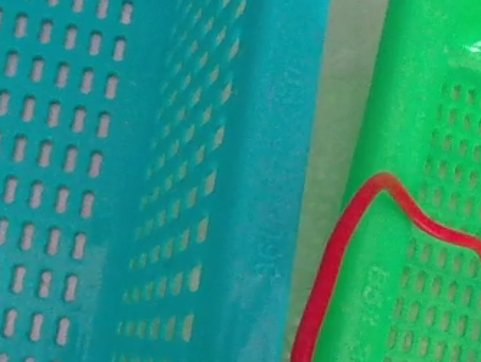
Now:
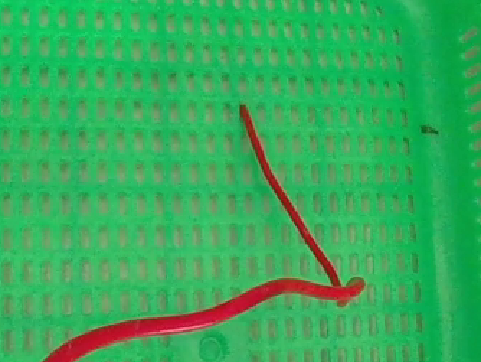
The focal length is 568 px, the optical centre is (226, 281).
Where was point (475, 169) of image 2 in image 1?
out of view
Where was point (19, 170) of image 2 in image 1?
[437, 255]
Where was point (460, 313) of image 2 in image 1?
out of view
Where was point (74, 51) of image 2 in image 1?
out of view
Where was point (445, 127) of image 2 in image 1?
out of view
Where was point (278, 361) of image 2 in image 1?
out of view
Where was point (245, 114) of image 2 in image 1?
out of view
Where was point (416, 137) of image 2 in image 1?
out of view
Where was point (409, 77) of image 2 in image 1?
out of view
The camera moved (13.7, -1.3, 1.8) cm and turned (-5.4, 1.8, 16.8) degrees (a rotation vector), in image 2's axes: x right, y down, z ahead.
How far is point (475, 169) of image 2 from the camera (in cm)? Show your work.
In image 1: out of view, so can't triangulate
Depth by eye: about 21.1 cm
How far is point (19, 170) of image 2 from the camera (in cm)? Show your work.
In image 1: (437, 255)
Lens distortion: small
Corrected for the turn = (437, 255) rotated by (5.4, -1.8, -16.8) degrees = (396, 145)
Parallax in x = 396 - 19 = 377 px
Pixels from centre = 396 - 226 = 170 px
Depth = (focal length * move right - pixels from centre * move ahead) / parallax = (568 * 13.7 - 170 * 1.8) / 377 = (7781.6 - 306) / 377 = 7475.6 / 377 = 19.8 cm
